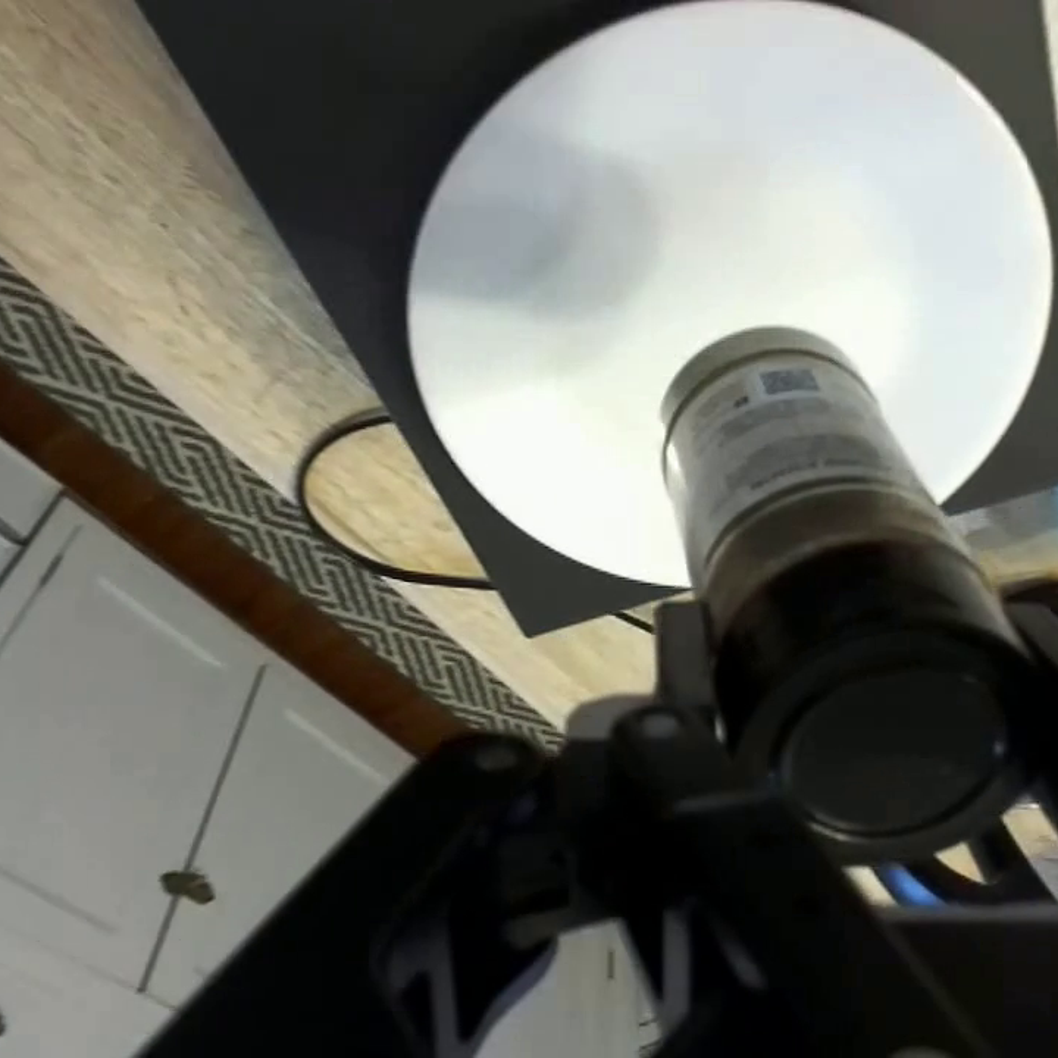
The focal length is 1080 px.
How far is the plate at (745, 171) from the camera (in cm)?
28.3
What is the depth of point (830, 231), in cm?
27.9
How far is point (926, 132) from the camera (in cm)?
26.1
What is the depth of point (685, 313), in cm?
29.4
